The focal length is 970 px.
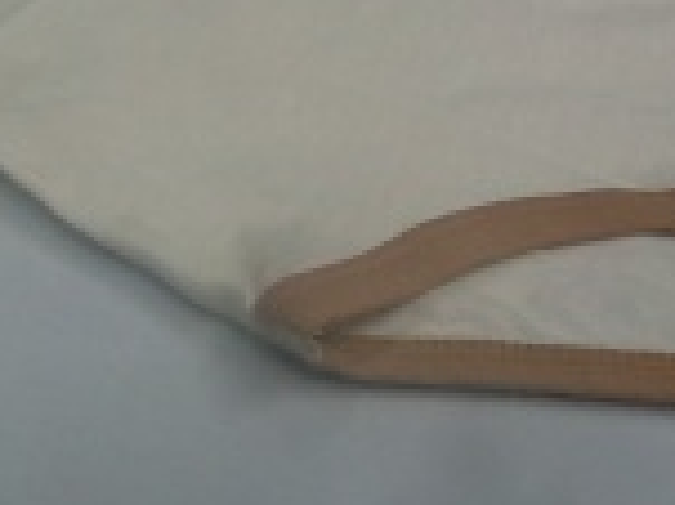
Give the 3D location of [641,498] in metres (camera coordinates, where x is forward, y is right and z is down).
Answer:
(0.161, 0.045, 0.037)

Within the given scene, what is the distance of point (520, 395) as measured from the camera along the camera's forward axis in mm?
170

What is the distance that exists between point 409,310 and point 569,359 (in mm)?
27

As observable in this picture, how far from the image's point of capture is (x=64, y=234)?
179 millimetres

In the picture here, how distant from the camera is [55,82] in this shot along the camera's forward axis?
0.675 ft

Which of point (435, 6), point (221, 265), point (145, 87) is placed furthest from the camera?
point (435, 6)

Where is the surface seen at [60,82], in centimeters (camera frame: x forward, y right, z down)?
(20.6, -6.1, -3.7)

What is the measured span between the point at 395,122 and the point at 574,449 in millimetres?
79

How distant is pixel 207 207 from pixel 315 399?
0.045 meters

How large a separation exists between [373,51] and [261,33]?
2.6 cm

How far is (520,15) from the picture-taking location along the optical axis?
0.799 feet

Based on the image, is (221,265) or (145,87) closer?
(221,265)

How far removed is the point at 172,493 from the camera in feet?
0.487

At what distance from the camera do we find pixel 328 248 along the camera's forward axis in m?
0.184

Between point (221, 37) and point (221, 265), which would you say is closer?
point (221, 265)

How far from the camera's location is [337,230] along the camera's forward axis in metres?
0.188

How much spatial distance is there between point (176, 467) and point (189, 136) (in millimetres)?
75

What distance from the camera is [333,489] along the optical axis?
6.04 inches

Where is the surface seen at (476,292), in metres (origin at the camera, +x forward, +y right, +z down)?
(0.183, 0.024, 0.007)

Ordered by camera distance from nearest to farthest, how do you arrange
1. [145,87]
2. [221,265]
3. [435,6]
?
[221,265] < [145,87] < [435,6]

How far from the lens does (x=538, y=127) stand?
216 mm

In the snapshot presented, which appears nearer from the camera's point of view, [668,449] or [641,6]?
[668,449]

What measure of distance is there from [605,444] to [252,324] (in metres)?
0.059
